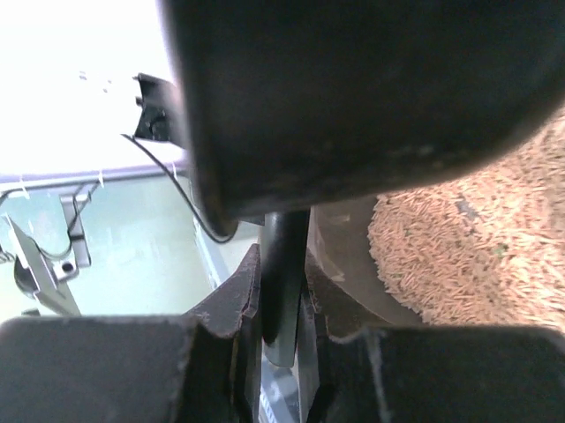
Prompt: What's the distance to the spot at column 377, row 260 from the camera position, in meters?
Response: 0.237 meters.

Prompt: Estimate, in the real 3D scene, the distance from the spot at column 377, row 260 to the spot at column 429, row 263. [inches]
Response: 1.4 inches.

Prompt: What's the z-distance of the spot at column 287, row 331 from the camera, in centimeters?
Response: 11.3 centimeters.

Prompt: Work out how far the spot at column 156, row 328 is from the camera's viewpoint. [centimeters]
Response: 3.4 centimeters.

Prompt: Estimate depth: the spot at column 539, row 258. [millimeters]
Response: 145 millimeters.

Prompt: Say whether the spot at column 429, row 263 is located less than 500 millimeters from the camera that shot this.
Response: Yes.

